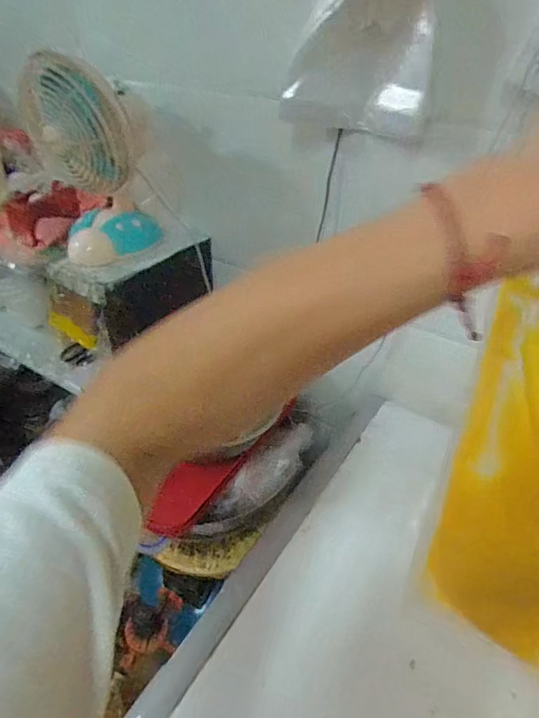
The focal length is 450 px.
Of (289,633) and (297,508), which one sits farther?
(297,508)

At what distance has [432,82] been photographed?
0.556 m

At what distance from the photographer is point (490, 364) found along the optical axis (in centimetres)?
22.9

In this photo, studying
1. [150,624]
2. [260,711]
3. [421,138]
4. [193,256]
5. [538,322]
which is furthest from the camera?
[193,256]

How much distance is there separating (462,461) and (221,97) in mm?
802

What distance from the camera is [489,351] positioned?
8.94 inches

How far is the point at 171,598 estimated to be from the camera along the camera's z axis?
0.776 m

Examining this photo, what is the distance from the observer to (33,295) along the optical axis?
121.2cm

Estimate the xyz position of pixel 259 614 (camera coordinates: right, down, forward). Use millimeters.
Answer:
(-12, 291, 511)

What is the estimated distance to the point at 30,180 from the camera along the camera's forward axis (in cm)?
93.5

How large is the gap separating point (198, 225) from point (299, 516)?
0.587 m

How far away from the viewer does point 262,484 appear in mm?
716

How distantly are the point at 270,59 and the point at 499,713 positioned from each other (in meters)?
0.984

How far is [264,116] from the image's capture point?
83.8 centimetres

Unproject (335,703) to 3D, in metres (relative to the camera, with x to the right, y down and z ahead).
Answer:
(0.068, 0.355, 0.463)

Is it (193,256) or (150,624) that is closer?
(150,624)

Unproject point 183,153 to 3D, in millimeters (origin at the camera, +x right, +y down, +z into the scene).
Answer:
(-163, -390, 852)

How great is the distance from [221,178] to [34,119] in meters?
0.325

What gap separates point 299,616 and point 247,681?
84 millimetres

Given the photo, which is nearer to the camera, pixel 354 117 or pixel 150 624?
pixel 354 117

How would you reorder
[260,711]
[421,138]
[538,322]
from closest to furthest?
[538,322]
[260,711]
[421,138]

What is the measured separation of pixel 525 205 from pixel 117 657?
2.709ft

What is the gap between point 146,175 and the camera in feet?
2.824
